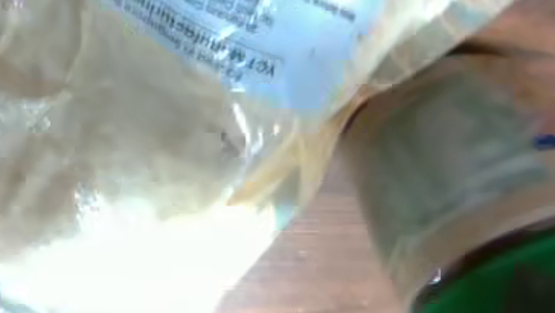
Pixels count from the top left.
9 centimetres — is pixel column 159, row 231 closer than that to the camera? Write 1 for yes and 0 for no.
0
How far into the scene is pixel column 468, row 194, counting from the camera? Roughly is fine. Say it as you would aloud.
twelve centimetres
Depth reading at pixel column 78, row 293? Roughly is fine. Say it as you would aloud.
seventeen centimetres
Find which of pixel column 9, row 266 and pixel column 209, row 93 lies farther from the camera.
pixel column 9, row 266
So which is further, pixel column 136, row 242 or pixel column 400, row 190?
pixel column 136, row 242
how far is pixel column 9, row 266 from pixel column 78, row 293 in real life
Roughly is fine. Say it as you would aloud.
three centimetres
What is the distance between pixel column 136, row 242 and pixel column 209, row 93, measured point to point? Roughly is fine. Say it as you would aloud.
six centimetres
